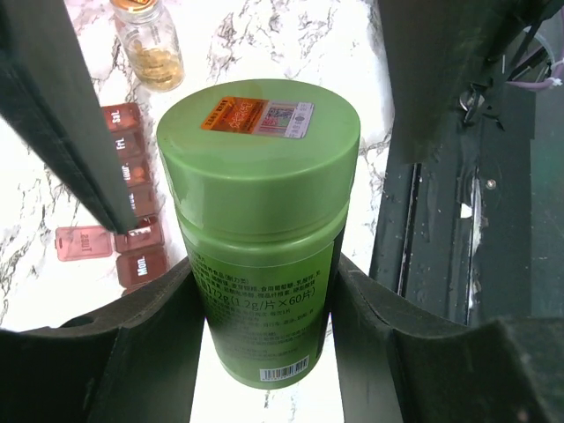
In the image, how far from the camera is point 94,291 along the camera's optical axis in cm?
29.3

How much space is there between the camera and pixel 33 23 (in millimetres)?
65

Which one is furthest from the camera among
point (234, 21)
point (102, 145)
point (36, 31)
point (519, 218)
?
point (234, 21)

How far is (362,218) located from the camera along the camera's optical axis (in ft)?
1.110

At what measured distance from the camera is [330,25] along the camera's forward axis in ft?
1.334

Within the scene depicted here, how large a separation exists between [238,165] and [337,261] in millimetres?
53

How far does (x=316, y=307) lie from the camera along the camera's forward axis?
0.354 ft

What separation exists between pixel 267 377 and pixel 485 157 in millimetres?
357

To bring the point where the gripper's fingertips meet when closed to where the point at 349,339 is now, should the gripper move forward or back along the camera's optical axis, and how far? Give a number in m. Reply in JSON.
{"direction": "back", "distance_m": 0.049}

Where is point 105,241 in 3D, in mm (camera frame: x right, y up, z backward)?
(-147, -21, -283)

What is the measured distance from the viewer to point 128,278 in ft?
0.907

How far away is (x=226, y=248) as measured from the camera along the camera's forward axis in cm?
8.3

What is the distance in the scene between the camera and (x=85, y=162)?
0.072 meters

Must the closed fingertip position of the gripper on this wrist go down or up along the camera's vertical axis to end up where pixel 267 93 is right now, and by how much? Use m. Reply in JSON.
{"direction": "up", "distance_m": 0.052}

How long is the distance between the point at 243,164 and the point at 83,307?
28.5 centimetres

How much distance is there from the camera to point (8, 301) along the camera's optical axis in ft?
0.930

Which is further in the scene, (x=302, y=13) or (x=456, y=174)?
(x=302, y=13)

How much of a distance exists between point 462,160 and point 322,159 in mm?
354

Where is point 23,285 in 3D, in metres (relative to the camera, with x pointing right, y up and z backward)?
(-0.220, -0.059, -0.288)

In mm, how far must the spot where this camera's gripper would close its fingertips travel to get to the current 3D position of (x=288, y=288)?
56

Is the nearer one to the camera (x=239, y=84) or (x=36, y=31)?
(x=36, y=31)

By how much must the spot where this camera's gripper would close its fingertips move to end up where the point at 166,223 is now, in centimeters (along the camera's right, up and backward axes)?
(-10.2, 1.2, -16.8)

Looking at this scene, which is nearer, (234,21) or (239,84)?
(239,84)

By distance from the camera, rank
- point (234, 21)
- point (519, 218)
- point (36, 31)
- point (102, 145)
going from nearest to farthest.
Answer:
point (36, 31) < point (102, 145) < point (519, 218) < point (234, 21)

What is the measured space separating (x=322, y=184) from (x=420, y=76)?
0.041 meters

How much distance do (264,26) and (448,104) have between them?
0.367 metres

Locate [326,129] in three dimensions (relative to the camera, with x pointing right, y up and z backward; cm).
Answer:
(1.0, 2.0, -8.0)
